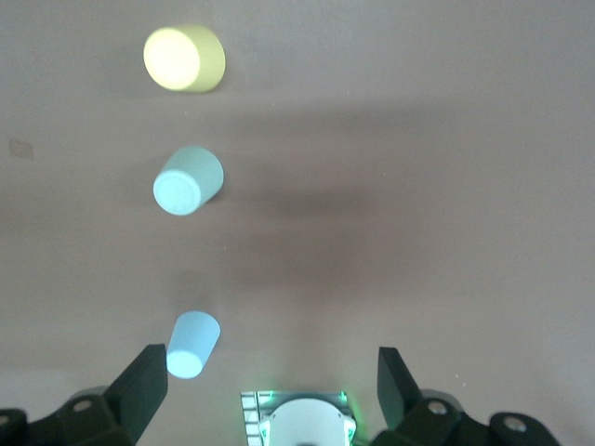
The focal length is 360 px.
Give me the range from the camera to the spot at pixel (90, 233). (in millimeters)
534mm
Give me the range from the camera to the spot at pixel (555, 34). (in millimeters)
414mm
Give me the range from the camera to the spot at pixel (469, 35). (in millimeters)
416mm
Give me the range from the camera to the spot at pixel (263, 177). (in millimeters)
493mm
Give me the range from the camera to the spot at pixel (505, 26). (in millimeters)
412mm
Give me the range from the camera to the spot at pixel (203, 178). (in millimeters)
430mm
